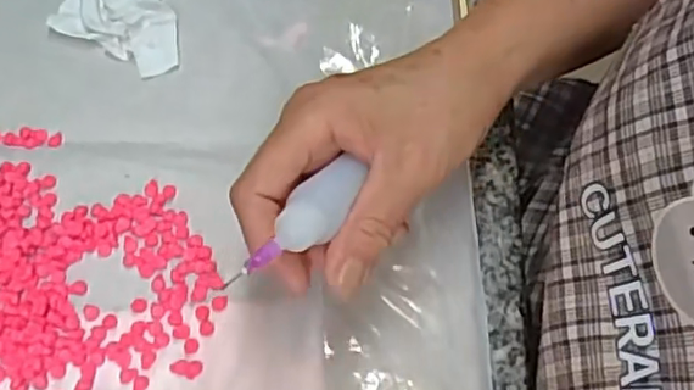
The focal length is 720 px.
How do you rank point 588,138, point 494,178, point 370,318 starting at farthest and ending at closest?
1. point 494,178
2. point 370,318
3. point 588,138

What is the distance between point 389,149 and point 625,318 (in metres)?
0.103

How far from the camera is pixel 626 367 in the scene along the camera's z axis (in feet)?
0.819

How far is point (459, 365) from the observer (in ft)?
1.053

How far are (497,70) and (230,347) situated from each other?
162 mm

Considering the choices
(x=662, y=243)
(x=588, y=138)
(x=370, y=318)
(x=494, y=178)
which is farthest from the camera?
(x=494, y=178)

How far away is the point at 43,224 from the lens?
1.096ft

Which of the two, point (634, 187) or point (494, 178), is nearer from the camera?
point (634, 187)

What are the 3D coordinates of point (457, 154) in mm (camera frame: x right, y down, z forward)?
(43, -16, 283)

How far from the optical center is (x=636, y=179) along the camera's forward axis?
260mm

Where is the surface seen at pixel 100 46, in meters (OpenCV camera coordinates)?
(-0.130, -0.078, 0.372)

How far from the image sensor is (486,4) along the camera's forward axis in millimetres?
316

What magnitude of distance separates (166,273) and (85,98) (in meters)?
0.107

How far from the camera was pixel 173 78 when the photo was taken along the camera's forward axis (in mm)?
368

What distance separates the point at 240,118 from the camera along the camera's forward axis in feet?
1.192

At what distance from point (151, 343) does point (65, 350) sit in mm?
36

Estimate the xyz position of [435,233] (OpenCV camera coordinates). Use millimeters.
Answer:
(41, 17, 341)

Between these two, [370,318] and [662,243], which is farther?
[370,318]

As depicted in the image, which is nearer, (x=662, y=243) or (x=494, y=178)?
(x=662, y=243)

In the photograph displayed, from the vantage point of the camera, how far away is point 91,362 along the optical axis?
312 millimetres

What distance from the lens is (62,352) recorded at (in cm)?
31.2

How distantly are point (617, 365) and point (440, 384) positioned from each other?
0.086 metres

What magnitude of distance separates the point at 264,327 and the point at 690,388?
0.547ft
